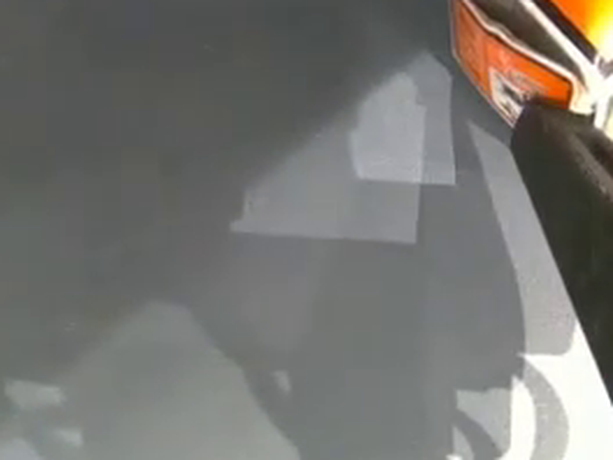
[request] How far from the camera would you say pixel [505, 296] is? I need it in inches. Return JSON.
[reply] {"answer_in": 6.5}
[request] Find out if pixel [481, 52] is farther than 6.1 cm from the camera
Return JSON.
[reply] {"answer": true}
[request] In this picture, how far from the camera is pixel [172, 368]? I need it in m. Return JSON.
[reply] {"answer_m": 0.174}
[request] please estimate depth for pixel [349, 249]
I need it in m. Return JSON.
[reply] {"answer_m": 0.170}
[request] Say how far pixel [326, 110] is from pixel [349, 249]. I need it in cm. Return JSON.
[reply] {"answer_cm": 3.1}
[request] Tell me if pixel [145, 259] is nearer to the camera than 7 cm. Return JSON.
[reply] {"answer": false}
